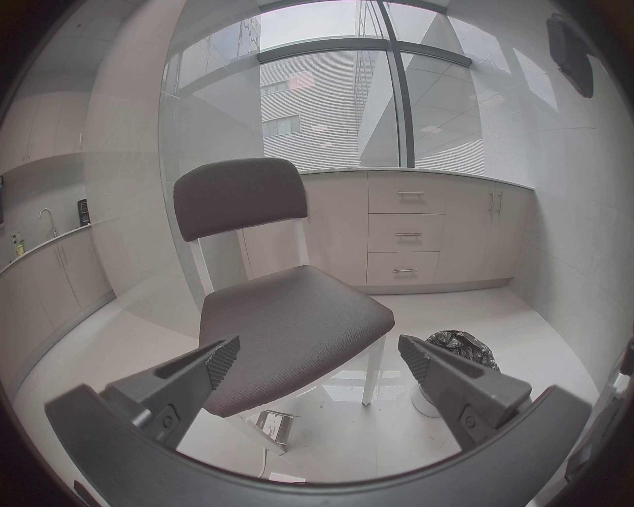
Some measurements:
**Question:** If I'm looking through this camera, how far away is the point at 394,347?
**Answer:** around 70.5 centimetres

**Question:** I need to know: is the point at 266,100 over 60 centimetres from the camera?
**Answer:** yes

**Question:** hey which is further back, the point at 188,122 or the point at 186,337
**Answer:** the point at 186,337

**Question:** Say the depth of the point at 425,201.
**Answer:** around 80.0 centimetres

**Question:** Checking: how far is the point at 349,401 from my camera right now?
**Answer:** around 49.1 centimetres

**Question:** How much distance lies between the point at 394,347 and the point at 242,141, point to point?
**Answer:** around 152.1 centimetres

